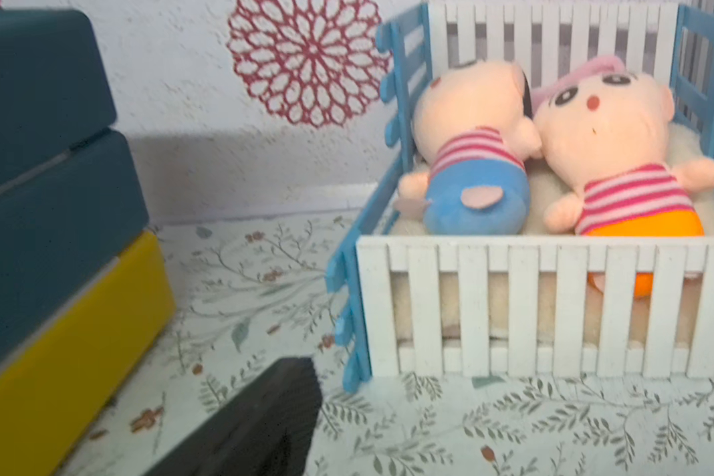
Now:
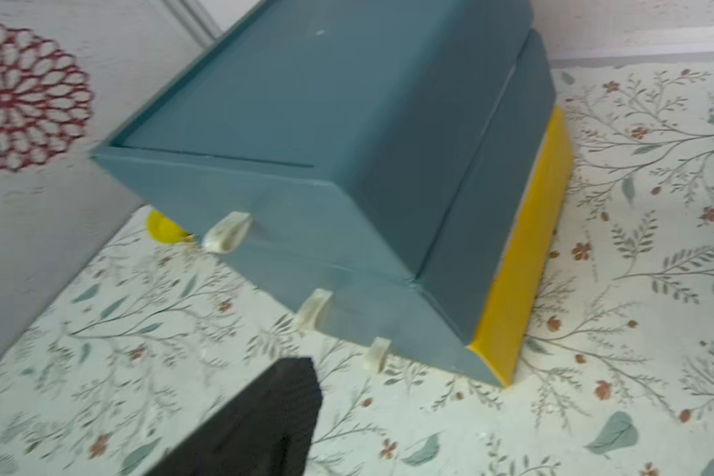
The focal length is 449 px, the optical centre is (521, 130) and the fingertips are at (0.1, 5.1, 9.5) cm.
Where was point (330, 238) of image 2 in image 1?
out of view
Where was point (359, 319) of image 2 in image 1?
out of view
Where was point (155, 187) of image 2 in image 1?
out of view
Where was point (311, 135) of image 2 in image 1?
out of view
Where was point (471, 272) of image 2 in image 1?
out of view
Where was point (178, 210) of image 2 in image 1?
out of view
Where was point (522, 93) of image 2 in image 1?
[76, 189]
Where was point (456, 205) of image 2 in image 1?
out of view
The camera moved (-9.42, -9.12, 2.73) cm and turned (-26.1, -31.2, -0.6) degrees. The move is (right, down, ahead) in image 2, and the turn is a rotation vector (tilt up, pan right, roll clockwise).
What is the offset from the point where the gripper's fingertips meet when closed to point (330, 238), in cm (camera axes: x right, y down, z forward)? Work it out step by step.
In image 1: out of view, so can't triangulate
Depth by eye ≈ 21.8 cm
Right of the camera ≈ -9.3 cm
Down from the camera ≈ 4.9 cm
Offset = (right, down, depth) - fingertips = (-9.3, 4.9, 21.8) - (0.1, 5.1, 9.5) = (-9.4, -0.2, 12.3) cm
If I closed now, would that point be between the fingertips? no
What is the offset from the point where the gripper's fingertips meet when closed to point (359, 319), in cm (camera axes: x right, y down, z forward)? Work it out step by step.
In image 1: out of view, so can't triangulate
Depth by eye ≈ 31.1 cm
Right of the camera ≈ -11.3 cm
Down from the camera ≈ 12.2 cm
Offset = (right, down, depth) - fingertips = (-11.3, 12.2, 31.1) - (0.1, 5.1, 9.5) = (-11.4, 7.1, 21.6) cm
If I closed now, would that point be between the fingertips? no
